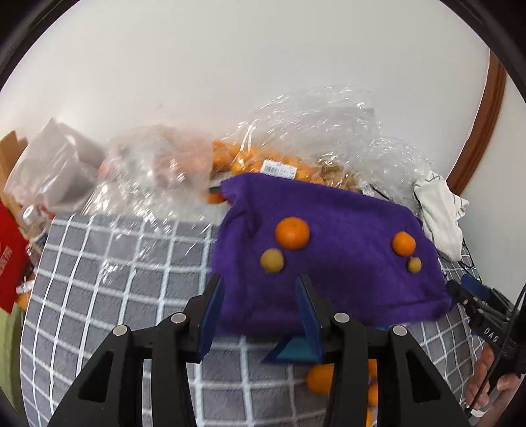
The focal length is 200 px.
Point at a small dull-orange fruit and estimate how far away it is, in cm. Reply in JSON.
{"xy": [320, 375], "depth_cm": 13.4}
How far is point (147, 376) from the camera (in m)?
0.12
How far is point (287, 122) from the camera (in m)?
0.32
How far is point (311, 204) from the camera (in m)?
0.30
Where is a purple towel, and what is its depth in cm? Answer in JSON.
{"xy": [351, 264], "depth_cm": 24.8}
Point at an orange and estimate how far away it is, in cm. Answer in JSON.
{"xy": [293, 233], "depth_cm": 23.1}
